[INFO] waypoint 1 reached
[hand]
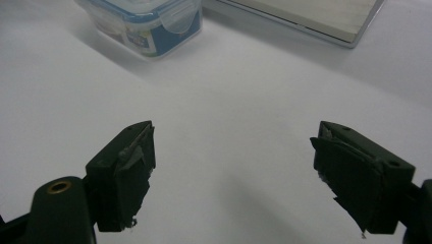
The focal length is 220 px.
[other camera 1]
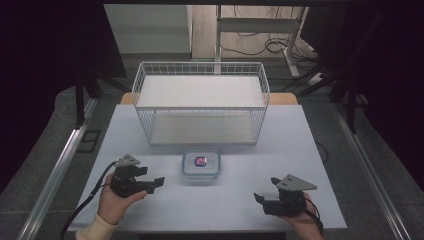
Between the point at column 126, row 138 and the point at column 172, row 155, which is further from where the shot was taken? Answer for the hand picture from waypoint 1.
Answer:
point at column 172, row 155
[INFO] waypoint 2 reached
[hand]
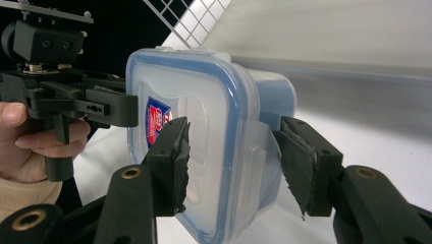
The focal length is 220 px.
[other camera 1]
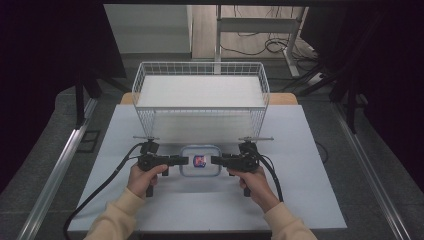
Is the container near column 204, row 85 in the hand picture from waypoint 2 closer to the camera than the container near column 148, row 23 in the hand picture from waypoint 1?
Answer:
Yes.
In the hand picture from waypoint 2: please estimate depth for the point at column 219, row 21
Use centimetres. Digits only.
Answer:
34.6
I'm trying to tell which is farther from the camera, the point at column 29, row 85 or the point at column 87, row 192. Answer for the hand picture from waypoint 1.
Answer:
point at column 29, row 85
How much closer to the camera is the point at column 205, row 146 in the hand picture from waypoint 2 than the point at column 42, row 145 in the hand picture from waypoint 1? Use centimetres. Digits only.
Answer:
8.2
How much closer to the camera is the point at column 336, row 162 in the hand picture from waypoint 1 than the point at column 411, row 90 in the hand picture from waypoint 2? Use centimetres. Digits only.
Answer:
7.1
